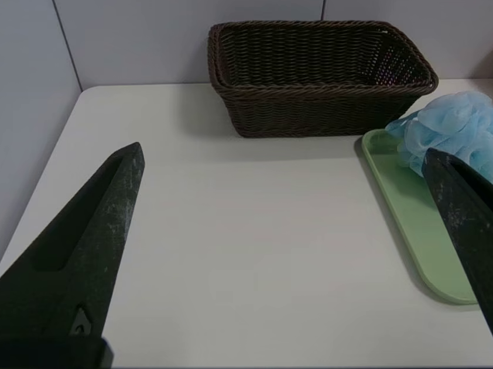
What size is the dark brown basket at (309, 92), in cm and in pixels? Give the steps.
Physical size ~ 28.9 cm
Opposite edges: (210, 79), (437, 79)
Size in the image = 437 - 210 = 227 px
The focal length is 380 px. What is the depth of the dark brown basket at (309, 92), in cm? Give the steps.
Distance from the camera = focal length * physical size / size in the image = 380 * 28.9 / 227 = 48.4 cm
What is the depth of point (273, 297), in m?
0.36
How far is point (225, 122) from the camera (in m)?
0.57
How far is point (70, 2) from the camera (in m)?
0.55
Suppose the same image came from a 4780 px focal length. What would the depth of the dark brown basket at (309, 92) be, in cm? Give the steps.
Distance from the camera = focal length * physical size / size in the image = 4780 * 28.9 / 227 = 608.6 cm
